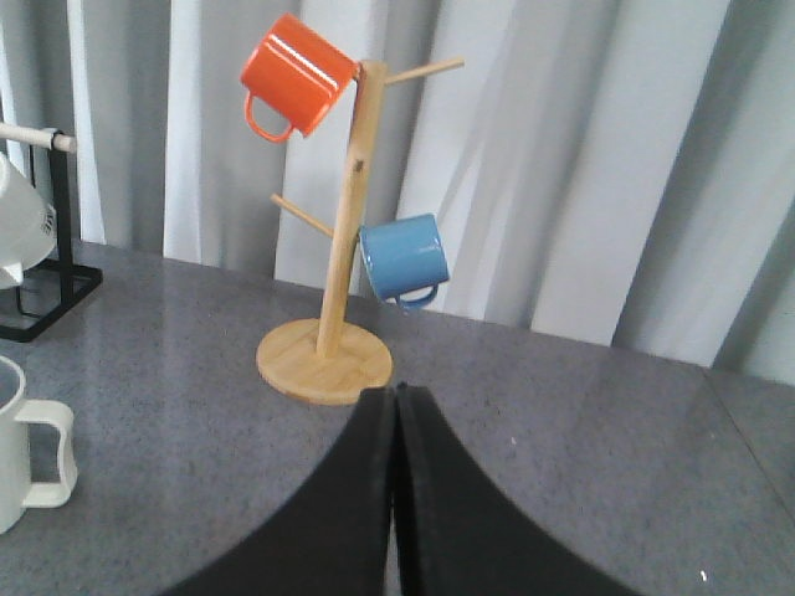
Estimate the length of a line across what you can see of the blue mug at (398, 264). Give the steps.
True size ≈ 7.0 cm
Edge pixels: (366, 272), (445, 255)
Size in pixels = √((445 - 366)² + (272 - 255)²) = 81 px
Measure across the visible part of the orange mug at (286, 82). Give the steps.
True size ≈ 6.8 cm
Edge pixels: (250, 56), (327, 112)
Size in pixels = √((327 - 250)² + (112 - 56)²) = 95 px
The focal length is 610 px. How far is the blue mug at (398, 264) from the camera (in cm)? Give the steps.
Depth = focal length · true size / size in pixels = 610 · 7.0 / 81 = 52.7 cm
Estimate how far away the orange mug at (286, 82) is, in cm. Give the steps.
Depth = focal length · true size / size in pixels = 610 · 6.8 / 95 = 43.7 cm
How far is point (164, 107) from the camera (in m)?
0.664
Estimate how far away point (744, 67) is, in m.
0.569
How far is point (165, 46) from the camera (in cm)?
63.8
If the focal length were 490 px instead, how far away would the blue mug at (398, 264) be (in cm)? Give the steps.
Depth = focal length · true size / size in pixels = 490 · 7.0 / 81 = 42.3 cm
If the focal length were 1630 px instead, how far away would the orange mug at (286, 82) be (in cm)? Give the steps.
Depth = focal length · true size / size in pixels = 1630 · 6.8 / 95 = 116.7 cm
